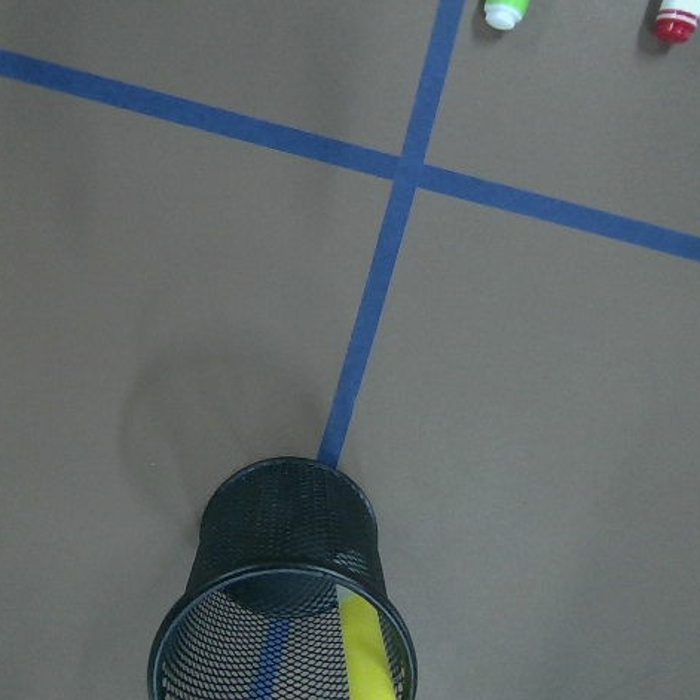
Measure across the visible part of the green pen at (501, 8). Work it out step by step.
Physical size ~ 1.6 cm
Endpoints: (485, 8), (526, 8)
Size in the image = 526 - 485 = 41 px
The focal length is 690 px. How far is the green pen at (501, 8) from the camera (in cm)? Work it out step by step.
Distance = focal length * physical size / size in the image = 690 * 1.6 / 41 = 26.9 cm
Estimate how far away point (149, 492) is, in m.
0.318
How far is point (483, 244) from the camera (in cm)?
29.6
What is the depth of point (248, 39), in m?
0.275
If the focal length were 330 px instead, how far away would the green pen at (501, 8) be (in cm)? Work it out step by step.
Distance = focal length * physical size / size in the image = 330 * 1.6 / 41 = 12.9 cm
